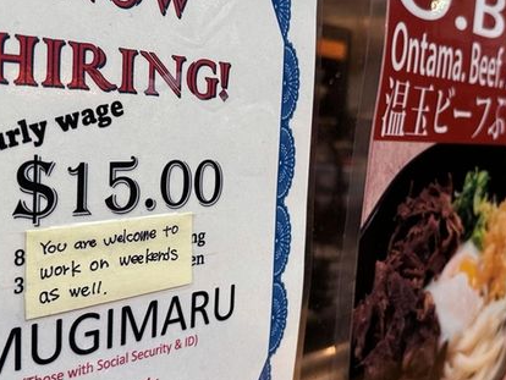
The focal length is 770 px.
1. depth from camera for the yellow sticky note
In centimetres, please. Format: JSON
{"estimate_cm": 32.6}
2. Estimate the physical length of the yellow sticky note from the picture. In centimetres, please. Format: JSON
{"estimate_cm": 7.2}
